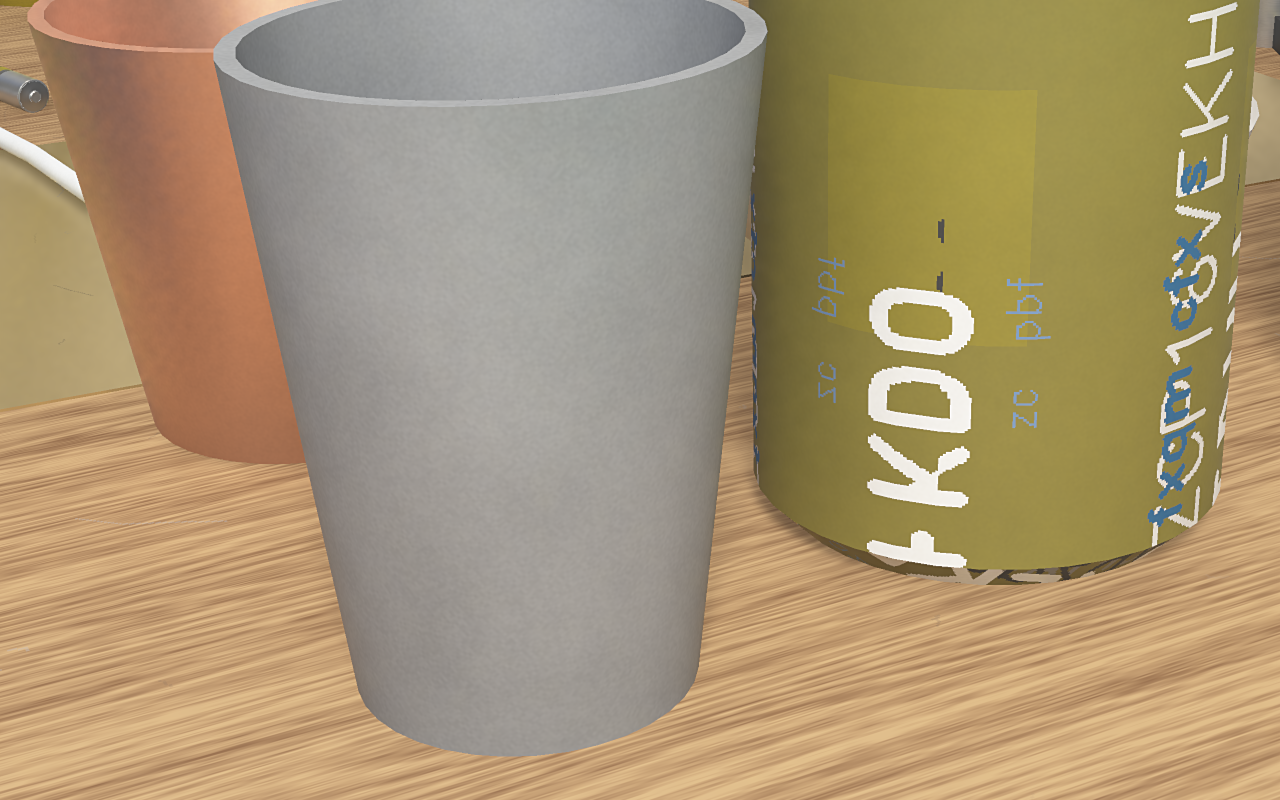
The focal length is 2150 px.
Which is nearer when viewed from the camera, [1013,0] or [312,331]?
[312,331]

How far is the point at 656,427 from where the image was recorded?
0.298m

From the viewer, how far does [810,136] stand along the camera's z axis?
0.341m

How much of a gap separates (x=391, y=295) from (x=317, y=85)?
0.187 ft

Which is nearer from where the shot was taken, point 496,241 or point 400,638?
point 496,241

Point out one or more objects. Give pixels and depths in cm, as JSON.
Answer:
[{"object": "cup", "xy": [506, 338], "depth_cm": 28.2}]

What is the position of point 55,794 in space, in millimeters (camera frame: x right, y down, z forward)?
(-84, 57, 310)

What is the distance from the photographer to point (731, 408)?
434 mm

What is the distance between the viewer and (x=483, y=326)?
0.281 metres

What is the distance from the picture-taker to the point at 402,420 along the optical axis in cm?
29.1

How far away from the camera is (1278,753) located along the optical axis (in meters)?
0.310

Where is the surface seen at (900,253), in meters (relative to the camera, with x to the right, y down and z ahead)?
(0.041, -0.023, 0.337)

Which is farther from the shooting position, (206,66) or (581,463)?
(206,66)

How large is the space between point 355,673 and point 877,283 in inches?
4.02

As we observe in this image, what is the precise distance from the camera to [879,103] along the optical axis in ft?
1.081

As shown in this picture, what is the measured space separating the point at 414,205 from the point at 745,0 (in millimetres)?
529

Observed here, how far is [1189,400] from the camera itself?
35.3 cm

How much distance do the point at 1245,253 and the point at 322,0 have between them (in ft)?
0.880
